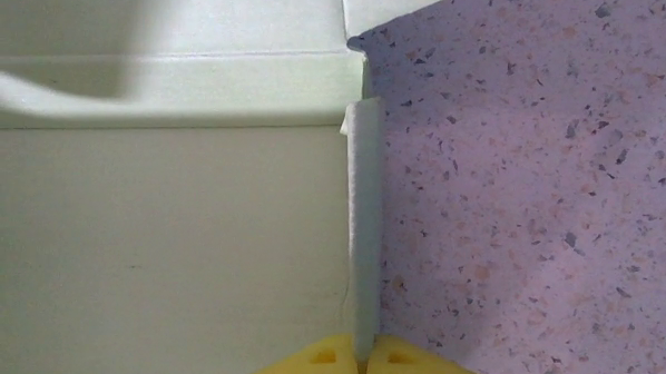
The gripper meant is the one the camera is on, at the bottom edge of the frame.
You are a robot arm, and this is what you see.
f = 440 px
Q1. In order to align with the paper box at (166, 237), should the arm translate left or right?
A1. left

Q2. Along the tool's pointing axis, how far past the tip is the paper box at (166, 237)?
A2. ~42 mm

